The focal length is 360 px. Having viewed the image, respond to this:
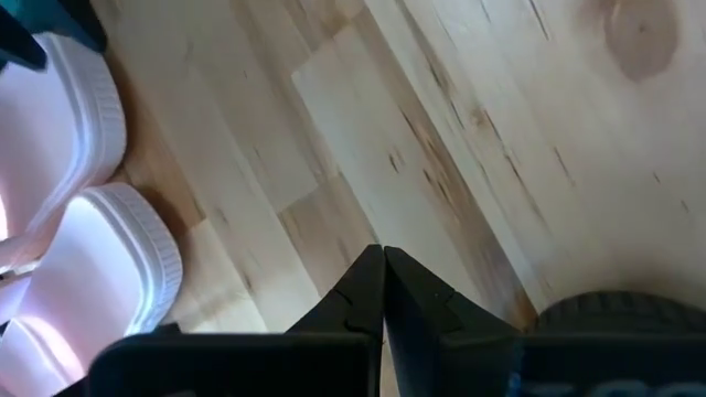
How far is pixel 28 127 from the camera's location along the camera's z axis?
0.208 m

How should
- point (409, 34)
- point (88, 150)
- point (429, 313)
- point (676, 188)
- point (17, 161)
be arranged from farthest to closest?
point (17, 161) > point (88, 150) > point (409, 34) > point (676, 188) > point (429, 313)

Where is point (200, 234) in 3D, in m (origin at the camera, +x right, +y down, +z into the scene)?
(-0.089, 0.019, 0.205)

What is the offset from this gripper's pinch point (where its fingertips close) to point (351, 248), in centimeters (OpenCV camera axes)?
(-1.2, 0.2, 5.4)

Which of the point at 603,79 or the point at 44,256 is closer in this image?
the point at 603,79

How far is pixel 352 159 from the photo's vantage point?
0.154 m

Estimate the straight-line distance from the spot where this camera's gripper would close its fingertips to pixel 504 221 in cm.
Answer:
5.3

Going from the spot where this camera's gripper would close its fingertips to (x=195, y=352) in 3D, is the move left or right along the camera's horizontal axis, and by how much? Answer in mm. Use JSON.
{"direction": "left", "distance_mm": 26}

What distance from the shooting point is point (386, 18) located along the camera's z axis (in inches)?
5.32

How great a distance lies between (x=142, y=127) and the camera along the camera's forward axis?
20.6 cm

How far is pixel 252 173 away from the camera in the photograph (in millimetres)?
179

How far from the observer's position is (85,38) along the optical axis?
0.635ft

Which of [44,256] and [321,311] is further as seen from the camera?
[44,256]

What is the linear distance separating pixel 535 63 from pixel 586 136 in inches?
1.15

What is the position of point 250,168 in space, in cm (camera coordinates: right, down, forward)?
(-5.2, -1.7, 17.9)

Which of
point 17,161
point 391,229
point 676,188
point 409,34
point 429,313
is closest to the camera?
point 429,313

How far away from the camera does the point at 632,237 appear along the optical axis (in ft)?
0.383

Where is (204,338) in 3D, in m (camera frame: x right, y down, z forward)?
(-0.015, 0.013, 0.035)

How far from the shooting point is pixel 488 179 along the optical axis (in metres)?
0.132

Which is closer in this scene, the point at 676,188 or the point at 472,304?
the point at 472,304

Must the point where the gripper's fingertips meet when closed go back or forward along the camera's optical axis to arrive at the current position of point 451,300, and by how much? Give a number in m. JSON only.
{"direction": "back", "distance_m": 0.039}

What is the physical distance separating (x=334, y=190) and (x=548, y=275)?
0.301ft

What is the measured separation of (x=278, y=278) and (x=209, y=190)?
6.1 cm

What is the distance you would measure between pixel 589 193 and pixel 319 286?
0.121m

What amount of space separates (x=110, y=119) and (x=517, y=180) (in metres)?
0.212

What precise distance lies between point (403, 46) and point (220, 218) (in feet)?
0.425

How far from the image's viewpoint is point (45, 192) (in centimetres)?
21.7
